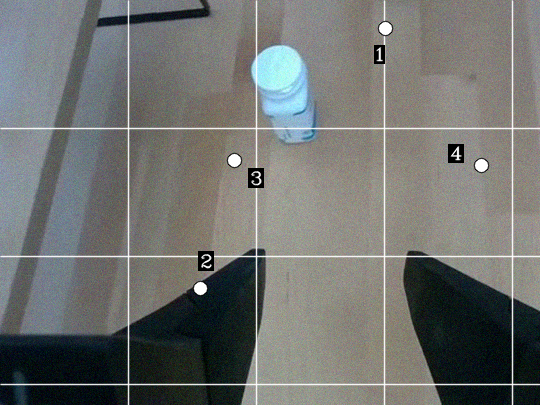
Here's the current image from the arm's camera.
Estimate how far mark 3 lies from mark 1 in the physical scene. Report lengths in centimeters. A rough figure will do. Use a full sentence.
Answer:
A straight line from mark 1 to mark 3 would be 20 cm long.
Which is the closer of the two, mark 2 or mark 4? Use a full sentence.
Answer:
Looking at mark 2 and mark 4, what sits nearer the lens is mark 2.
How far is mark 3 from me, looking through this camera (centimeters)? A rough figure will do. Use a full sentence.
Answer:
As far as I can tell, mark 3 is 36 cm from the camera.
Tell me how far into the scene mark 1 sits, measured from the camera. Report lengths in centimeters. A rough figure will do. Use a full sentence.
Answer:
The distance from the camera to mark 1 is 35 cm.
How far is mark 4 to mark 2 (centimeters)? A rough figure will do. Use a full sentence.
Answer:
As the crow flies, mark 4 to mark 2 is 29 cm.
